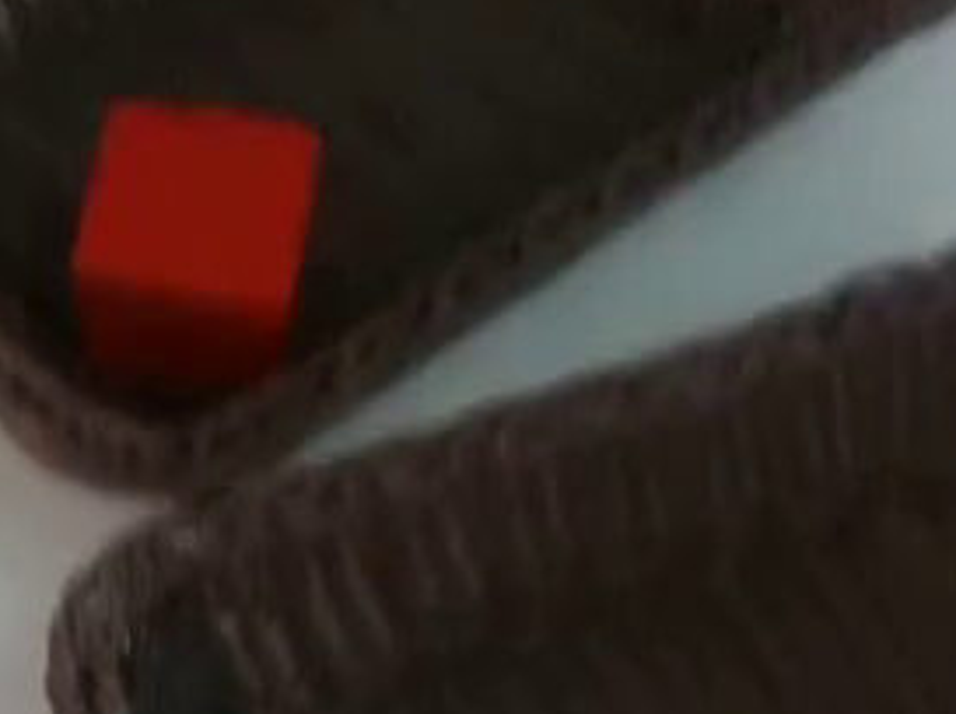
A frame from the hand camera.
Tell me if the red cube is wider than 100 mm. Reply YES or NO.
NO
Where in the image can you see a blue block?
I can't see the blue block here.
